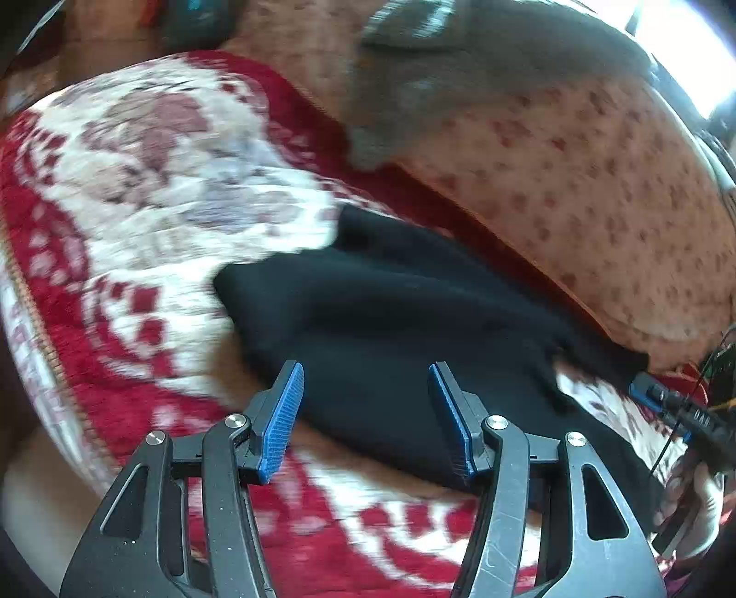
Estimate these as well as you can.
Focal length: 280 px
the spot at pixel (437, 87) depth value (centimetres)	31.6
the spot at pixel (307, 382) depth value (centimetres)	15.6
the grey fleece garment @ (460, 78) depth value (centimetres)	31.1
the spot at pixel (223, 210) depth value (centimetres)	25.4
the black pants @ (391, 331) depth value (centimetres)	18.9
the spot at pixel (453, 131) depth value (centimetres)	37.3
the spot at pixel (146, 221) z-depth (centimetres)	21.7
